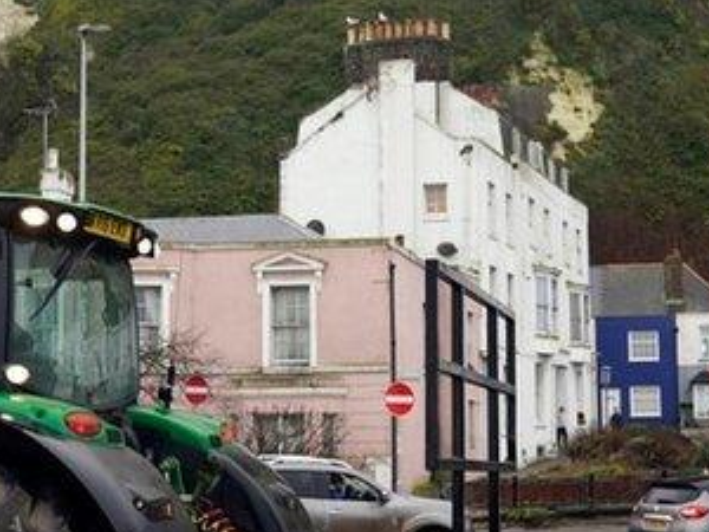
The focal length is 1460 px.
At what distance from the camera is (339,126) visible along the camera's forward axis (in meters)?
45.0

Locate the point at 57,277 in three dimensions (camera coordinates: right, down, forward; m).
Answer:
(-1.26, 0.05, 6.23)

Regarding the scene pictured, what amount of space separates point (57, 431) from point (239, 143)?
60.9 metres

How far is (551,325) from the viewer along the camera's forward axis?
4726cm

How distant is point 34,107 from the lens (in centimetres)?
7229

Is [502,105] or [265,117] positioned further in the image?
[265,117]

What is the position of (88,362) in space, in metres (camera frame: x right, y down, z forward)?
(-1.16, 0.42, 6.39)

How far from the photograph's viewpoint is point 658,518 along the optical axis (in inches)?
802

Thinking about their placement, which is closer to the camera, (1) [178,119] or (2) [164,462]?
(2) [164,462]

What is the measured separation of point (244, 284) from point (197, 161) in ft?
102

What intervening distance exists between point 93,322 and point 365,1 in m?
72.1

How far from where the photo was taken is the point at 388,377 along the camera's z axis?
33384 mm

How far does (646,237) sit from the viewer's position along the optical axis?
6701cm

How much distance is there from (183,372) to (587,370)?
23.2 metres

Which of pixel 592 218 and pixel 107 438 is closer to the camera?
pixel 107 438

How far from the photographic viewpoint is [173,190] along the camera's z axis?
62327 mm

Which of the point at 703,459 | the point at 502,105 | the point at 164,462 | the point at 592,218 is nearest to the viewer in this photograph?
the point at 164,462

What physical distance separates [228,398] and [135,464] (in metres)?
29.0

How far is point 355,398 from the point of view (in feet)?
110

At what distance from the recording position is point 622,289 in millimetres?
62846

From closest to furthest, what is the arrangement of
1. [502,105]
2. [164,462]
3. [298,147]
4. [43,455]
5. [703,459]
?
[43,455]
[164,462]
[703,459]
[298,147]
[502,105]

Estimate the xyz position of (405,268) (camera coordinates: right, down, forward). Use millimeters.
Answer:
(1209, 65, 34791)

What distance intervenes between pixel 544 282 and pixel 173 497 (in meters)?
42.6
